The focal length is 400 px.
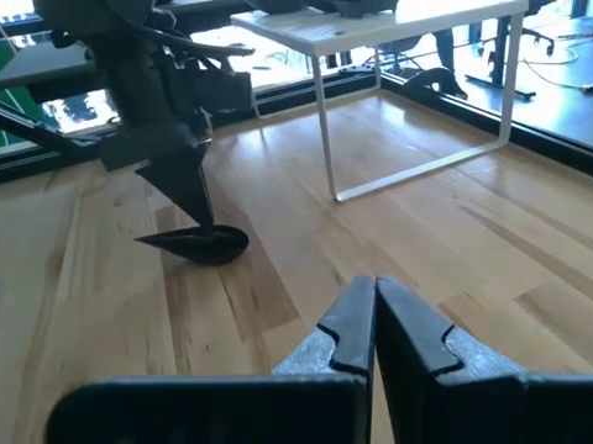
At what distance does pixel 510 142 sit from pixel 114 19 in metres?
0.419

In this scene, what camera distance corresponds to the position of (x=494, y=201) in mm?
363

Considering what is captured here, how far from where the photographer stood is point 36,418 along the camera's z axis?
0.854 feet

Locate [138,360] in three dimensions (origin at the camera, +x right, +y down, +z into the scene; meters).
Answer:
(-0.106, 0.095, 0.284)

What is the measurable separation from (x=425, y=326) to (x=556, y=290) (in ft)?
0.814

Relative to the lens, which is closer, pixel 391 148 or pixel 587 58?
pixel 391 148

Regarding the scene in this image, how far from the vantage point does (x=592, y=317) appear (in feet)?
0.781

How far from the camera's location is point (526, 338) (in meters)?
0.235

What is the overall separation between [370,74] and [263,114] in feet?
0.688

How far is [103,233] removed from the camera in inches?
17.24

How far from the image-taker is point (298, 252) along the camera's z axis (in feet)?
1.155

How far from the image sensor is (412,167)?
44.7 centimetres

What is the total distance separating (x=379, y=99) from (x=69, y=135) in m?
0.480

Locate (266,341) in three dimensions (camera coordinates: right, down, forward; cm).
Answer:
(-2.0, 8.1, 27.6)

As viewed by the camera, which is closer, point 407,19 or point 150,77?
point 150,77

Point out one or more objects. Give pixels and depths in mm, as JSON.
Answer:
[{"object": "plate", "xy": [199, 247], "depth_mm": 359}]

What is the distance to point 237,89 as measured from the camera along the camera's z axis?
34.4 centimetres

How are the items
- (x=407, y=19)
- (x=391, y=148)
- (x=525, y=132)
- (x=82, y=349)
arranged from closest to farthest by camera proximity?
(x=82, y=349)
(x=407, y=19)
(x=525, y=132)
(x=391, y=148)
